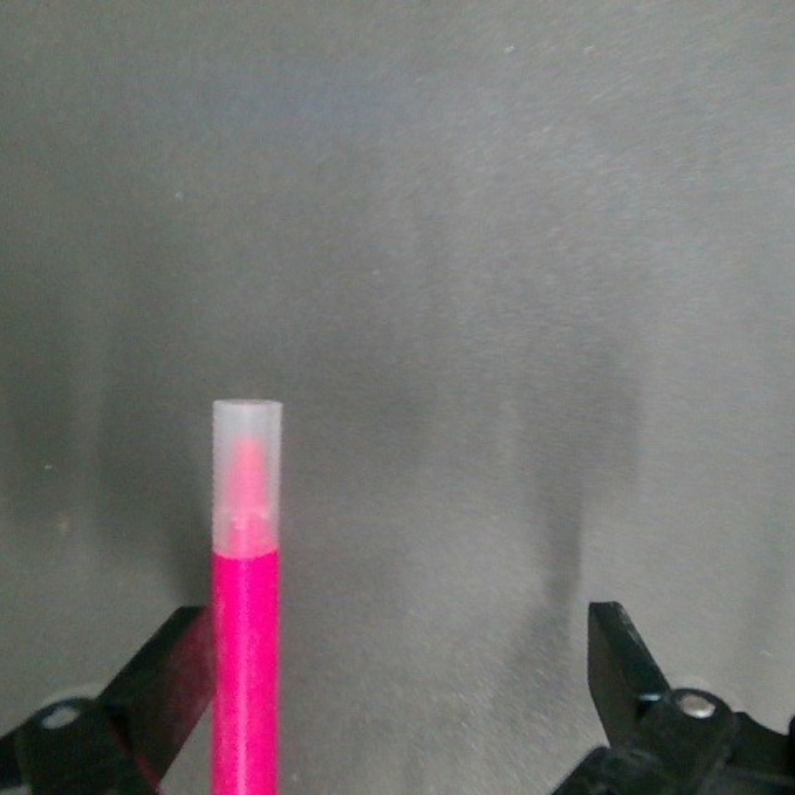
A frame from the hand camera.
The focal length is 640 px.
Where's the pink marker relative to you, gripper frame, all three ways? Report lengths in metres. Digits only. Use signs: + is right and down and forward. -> (-0.035, -0.029, -0.014)
